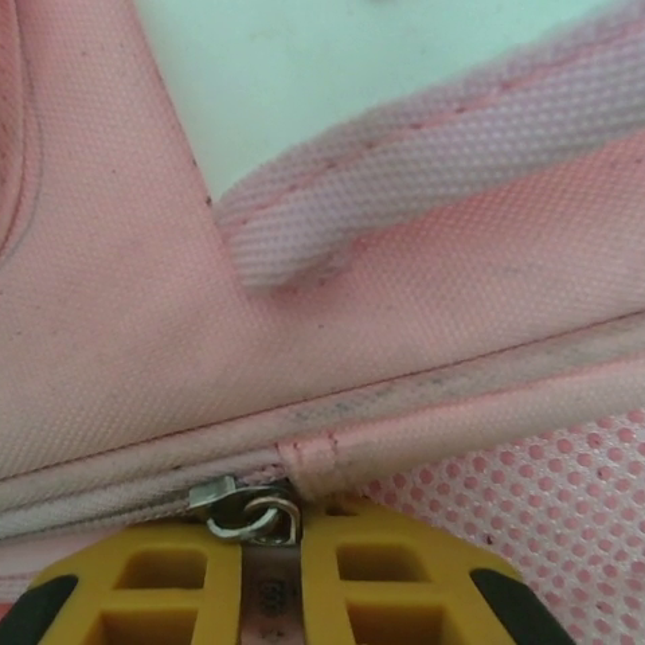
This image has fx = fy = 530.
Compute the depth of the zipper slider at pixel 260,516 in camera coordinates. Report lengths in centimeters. 7.0 cm
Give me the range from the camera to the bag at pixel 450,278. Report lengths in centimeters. 6.7 cm
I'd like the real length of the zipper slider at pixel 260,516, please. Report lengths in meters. 0.015 m
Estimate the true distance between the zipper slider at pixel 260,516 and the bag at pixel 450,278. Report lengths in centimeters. 4.0 cm
